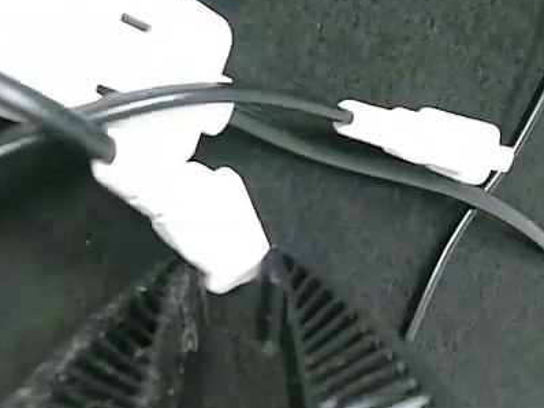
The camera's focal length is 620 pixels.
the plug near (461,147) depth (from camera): 141 mm.
